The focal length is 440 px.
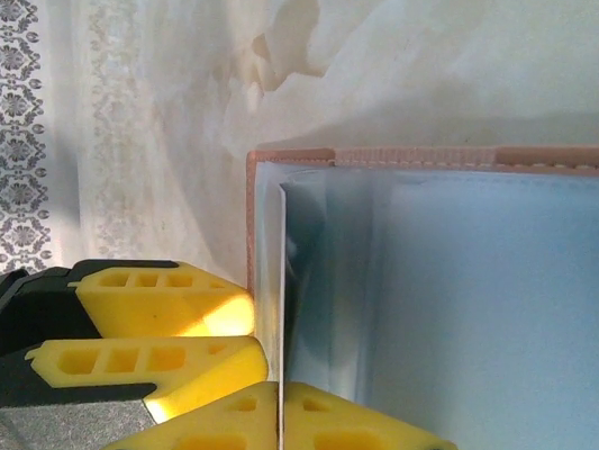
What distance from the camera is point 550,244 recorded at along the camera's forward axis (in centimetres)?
7.4

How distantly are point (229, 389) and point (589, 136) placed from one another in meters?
0.102

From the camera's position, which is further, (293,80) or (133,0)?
(133,0)

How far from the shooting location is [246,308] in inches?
6.22

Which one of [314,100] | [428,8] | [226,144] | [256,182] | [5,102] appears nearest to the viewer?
[428,8]

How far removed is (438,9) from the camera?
0.307 ft

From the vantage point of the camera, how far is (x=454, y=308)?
9.1 cm

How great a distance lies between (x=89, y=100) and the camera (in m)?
0.461

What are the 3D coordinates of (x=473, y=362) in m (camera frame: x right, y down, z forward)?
(0.034, 0.027, 0.087)

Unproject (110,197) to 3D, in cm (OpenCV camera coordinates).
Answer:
(-17.2, -2.5, 39.5)

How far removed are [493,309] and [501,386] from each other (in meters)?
0.014

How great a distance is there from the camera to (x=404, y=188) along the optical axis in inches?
4.00

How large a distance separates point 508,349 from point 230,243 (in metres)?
0.125

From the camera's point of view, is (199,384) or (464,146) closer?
(464,146)

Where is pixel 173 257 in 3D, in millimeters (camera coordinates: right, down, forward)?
(-73, 19, 253)

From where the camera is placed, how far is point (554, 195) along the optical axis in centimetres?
7.4

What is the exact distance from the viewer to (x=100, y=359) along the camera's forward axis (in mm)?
117

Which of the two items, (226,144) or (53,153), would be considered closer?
(226,144)

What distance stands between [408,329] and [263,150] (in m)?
0.084

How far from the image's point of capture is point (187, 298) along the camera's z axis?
153 millimetres

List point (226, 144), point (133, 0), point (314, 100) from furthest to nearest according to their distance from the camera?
point (133, 0)
point (226, 144)
point (314, 100)

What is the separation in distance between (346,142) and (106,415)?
0.302ft

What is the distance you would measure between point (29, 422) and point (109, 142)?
1.069ft
